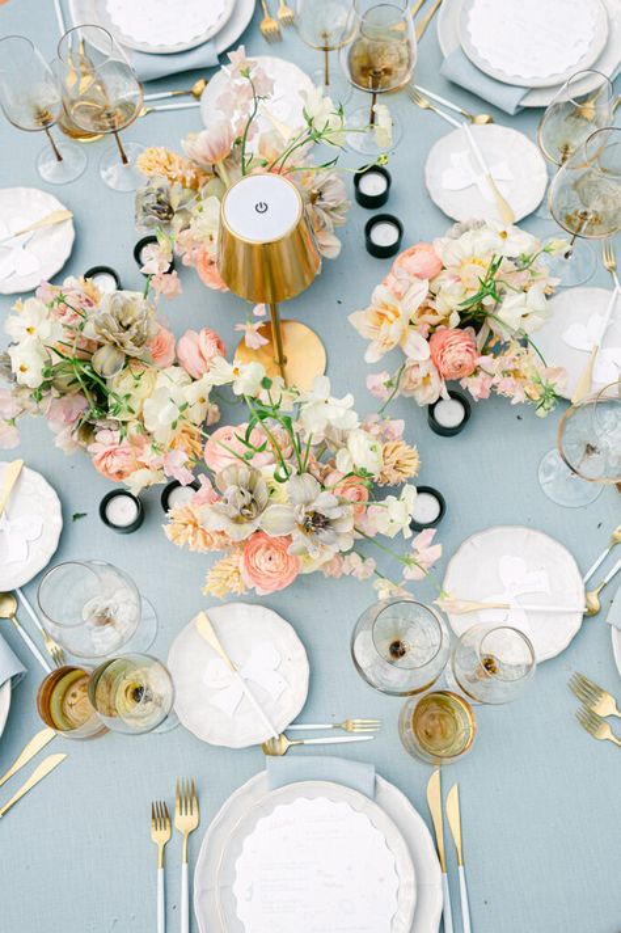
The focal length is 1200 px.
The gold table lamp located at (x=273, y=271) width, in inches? 4.4 inches.
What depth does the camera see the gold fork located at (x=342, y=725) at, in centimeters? 145.1 centimeters.
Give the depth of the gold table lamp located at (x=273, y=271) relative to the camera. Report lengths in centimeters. 138.3 centimeters.
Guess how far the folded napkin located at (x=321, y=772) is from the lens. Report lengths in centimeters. 141.7 centimeters.
